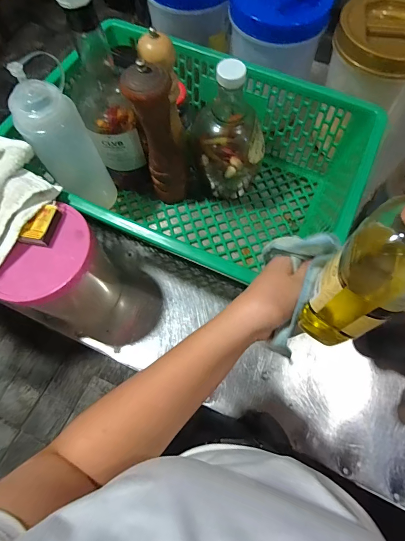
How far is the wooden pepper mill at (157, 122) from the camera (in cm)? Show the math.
Edge pixels: (136, 61), (183, 200)
Actual span ≈ 23.4 cm
Apparent span = sqrt((183 - 136)^2 + (200 - 61)^2) = 147 px
Focal length ≈ 330 px
Distance = focal length * actual span / apparent span = 330 * 23.4 / 147 = 52.5 cm
